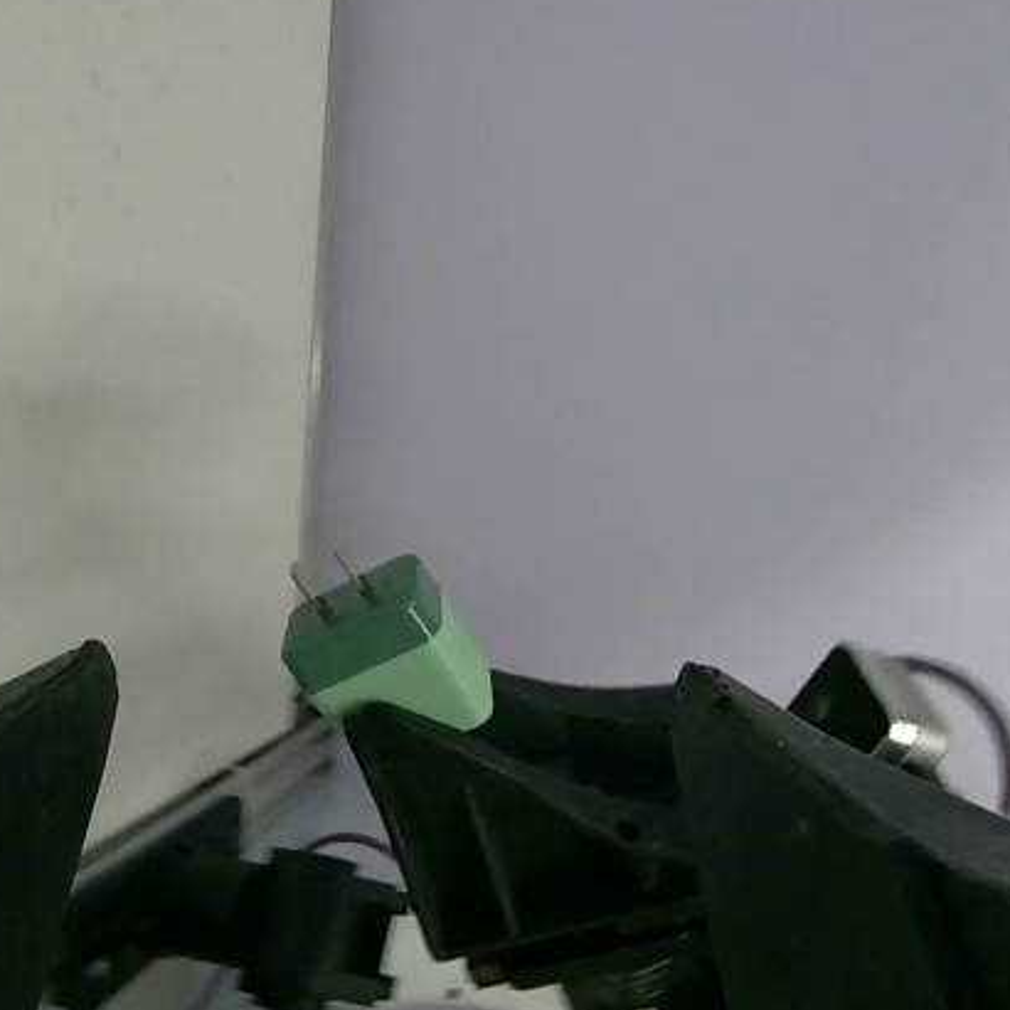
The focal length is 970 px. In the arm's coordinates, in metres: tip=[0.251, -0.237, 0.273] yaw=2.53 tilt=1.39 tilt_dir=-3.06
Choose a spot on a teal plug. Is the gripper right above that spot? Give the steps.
Teal plug: at (378, 641)
Going straight down, the gripper lands: left of the picture
Offset right in the picture ≈ 0.087 m
Offset up in the picture ≈ -0.021 m
Picture right, in the arm's axes = (cos(yaw), sin(yaw)) = (cos(2.53), sin(2.53)) = (-0.819, 0.574)
Picture up, in the arm's axes = (-sin(yaw), cos(yaw)) = (-0.574, -0.819)
Move = offset right × picture right + offset up × picture up = 0.087 × (-0.819, 0.574) + (-0.021) × (-0.574, -0.819) = (-0.059, 0.067) m
Goal = tip + move = (0.251, -0.237) + (-0.059, 0.067) = (0.192, -0.170) m
Distance to move = √((-0.059)² + 0.067²) = 0.089 m
Lined up (within 0.02 m)? 0.089 ≥ 0.02, so no
